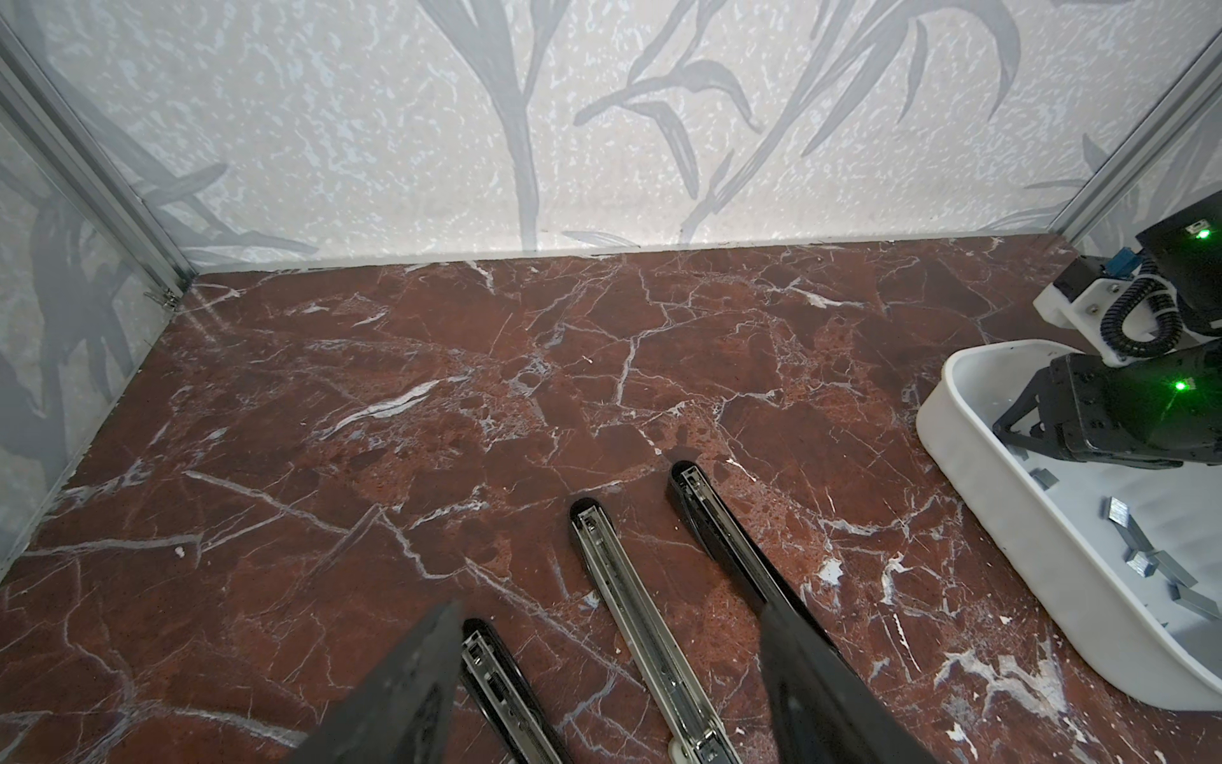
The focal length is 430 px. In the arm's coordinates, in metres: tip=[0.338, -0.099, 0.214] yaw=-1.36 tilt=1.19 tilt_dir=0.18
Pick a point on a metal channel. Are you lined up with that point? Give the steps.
Metal channel: at (694, 720)
Spot straight below the gripper: (578, 727)
Gap right in the picture ~ 0.062 m
Gap up in the picture ~ 0.001 m
Picture right, in the arm's axes = (cos(yaw), sin(yaw)) = (cos(-1.36), sin(-1.36)) = (0.209, -0.978)
Picture up, in the arm's axes = (-sin(yaw), cos(yaw)) = (0.978, 0.209)
Move = gap right * picture right + gap up * picture up = 0.062 * (0.209, -0.978) + 0.001 * (0.978, 0.209) = (0.014, -0.060) m
Goal = tip + move = (0.338, -0.099) + (0.014, -0.060) = (0.352, -0.159) m
Distance to move = sqrt(0.014**2 + (-0.060)**2) = 0.062 m
Lined up (within 0.02 m)? 0.062 >= 0.02, so no
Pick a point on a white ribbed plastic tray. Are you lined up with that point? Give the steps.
White ribbed plastic tray: at (1041, 534)
Spot straight below the gripper: (578, 727)
Gap right in the picture ~ 0.306 m
Gap up in the picture ~ 0.092 m
Picture right, in the arm's axes = (cos(yaw), sin(yaw)) = (cos(-1.36), sin(-1.36)) = (0.209, -0.978)
Picture up, in the arm's axes = (-sin(yaw), cos(yaw)) = (0.978, 0.209)
Move = gap right * picture right + gap up * picture up = 0.306 * (0.209, -0.978) + 0.092 * (0.978, 0.209) = (0.154, -0.280) m
Goal = tip + move = (0.338, -0.099) + (0.154, -0.280) = (0.492, -0.379) m
Distance to move = sqrt(0.154**2 + (-0.280)**2) = 0.320 m
Lined up (within 0.02 m)? 0.320 >= 0.02, so no
